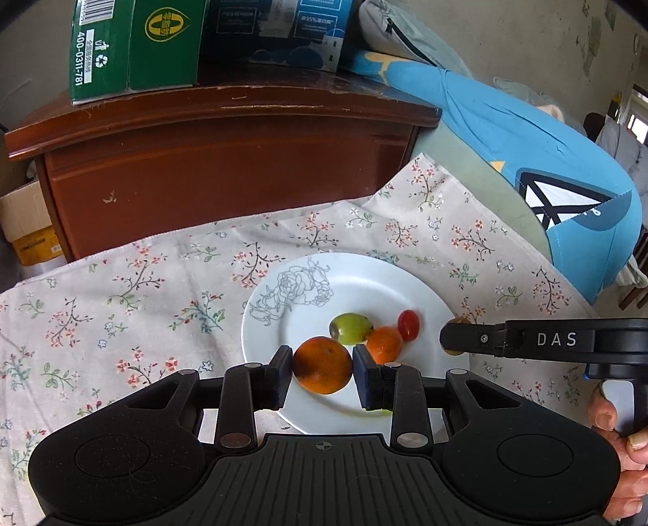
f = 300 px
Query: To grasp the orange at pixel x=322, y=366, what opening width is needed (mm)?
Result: 29 mm
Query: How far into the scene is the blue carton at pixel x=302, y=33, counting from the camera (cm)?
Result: 37.0 cm
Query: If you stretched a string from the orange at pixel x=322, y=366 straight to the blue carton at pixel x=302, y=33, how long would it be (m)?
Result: 0.497 m
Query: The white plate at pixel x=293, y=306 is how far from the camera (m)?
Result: 0.272 m
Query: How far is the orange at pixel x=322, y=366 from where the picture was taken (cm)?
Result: 14.1 cm
